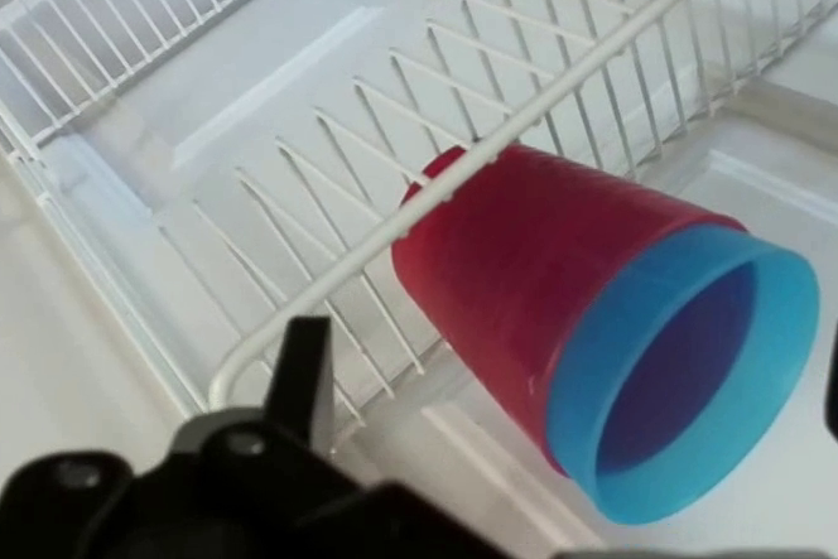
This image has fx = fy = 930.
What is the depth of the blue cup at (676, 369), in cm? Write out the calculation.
True size: about 6.8 cm
Opposite edges: (589, 496), (765, 241)
Size in pixels = sqrt((765 - 589)^2 + (496 - 241)^2) = 310 px
Distance = focal length * true size / size in pixels = 930 * 6.8 / 310 = 20.4 cm
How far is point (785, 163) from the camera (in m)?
0.320
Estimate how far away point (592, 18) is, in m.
0.422
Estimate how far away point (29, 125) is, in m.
0.556
